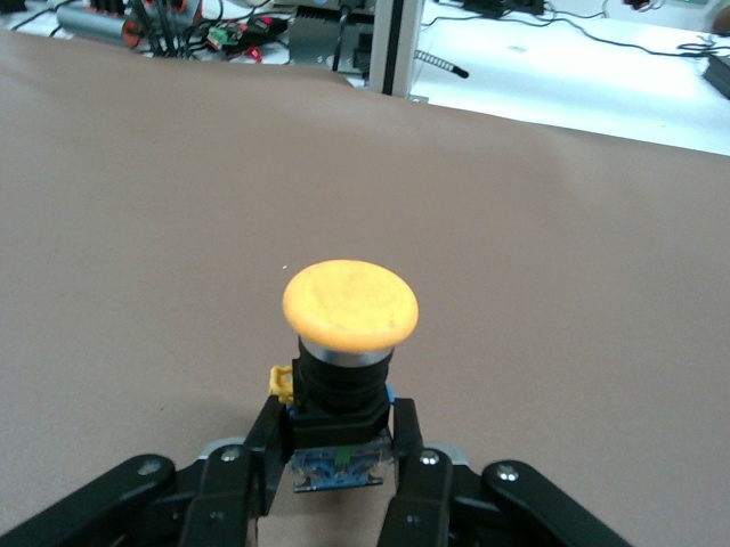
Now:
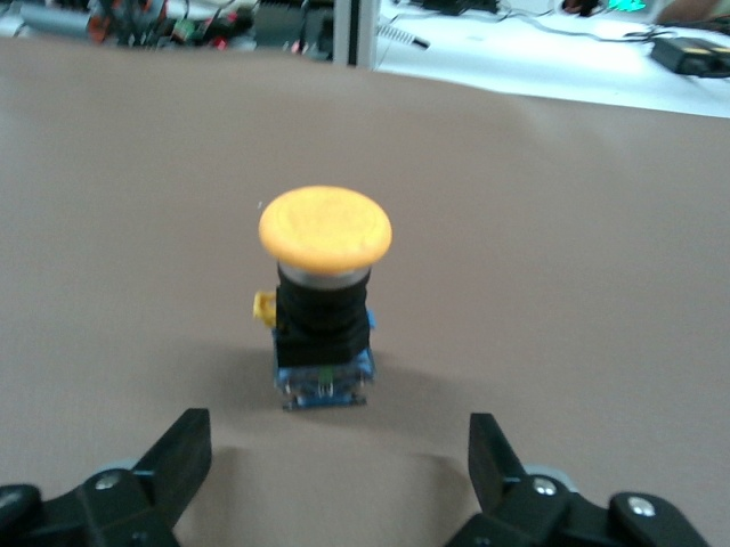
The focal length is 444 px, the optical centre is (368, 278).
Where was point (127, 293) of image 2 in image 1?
[147, 370]
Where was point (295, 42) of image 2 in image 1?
[330, 57]
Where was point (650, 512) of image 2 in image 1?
on the gripper
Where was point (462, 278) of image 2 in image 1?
[484, 369]
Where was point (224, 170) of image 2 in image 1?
[249, 218]
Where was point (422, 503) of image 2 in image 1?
out of view
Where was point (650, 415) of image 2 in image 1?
out of view
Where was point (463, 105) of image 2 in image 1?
[499, 140]
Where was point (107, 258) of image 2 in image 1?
[130, 325]
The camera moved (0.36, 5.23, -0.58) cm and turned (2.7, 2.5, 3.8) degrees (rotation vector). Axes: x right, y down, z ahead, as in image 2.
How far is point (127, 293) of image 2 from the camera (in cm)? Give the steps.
In image 1: (147, 370)
Lens distortion: small
With the camera's turn undone = (147, 370) rotated by (-2.7, -2.5, -3.8) degrees = (127, 410)
Shift in y = 410 − 293 = 117 px
Pixels from centre = 410 − 278 = 132 px
Depth = (focal length × move down − pixels from centre × move ahead) ÷ shift = (444 × 5.23 − 132 × (-0.58)) ÷ 117 = (2322.12 − (-76.56)) ÷ 117 = 2398.68 ÷ 117 = 20.5 cm
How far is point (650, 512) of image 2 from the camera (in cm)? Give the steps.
In image 1: it moves with the camera, so can't triangulate
Estimated depth ≈ 9.5 cm
